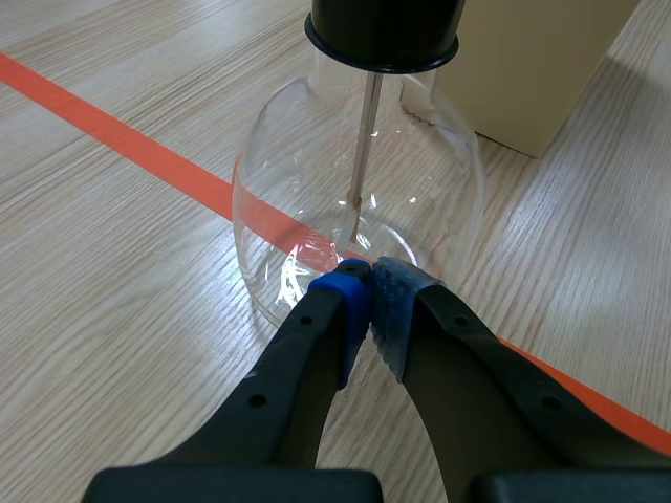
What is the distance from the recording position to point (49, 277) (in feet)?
0.62

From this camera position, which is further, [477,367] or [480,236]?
[480,236]

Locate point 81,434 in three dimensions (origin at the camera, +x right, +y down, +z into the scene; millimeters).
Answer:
(-96, 65, 153)

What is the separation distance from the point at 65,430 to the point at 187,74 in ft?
0.77

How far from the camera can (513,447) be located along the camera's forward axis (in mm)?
67

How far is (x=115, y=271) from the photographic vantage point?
193 millimetres

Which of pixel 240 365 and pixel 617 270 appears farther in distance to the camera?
pixel 617 270

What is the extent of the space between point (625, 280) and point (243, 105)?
24.5 centimetres

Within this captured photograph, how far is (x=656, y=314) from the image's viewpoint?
0.650 feet

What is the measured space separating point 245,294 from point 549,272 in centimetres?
15.2

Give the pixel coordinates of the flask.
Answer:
(355, 199)

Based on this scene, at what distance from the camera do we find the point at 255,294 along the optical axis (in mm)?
188

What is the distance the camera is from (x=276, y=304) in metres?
0.18

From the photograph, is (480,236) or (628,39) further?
(628,39)

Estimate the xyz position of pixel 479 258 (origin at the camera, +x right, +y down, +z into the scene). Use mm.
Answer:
(72, -1, 212)

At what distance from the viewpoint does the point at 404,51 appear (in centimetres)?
9.5

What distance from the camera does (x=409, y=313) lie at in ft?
0.33
